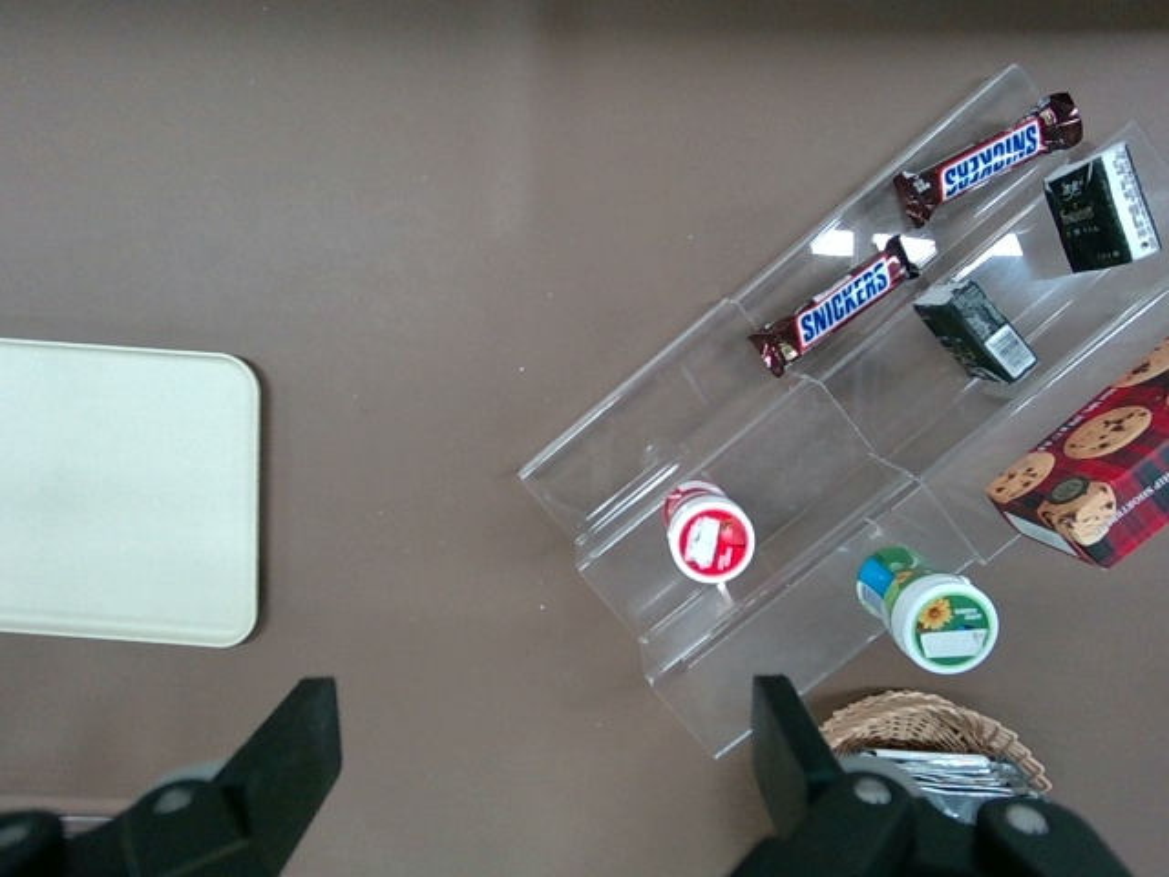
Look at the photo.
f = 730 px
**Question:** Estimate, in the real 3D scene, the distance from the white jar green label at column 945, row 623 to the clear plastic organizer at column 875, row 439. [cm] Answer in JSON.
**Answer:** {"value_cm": 25.0}

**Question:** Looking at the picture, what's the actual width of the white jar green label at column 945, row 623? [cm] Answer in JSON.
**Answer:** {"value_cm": 4.6}

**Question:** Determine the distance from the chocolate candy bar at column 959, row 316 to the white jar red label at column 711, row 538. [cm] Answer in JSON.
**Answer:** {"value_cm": 23.7}

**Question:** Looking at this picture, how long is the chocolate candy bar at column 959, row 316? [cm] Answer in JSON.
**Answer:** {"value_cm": 8.5}

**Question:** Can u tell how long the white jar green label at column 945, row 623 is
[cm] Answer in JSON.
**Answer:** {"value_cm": 8.1}

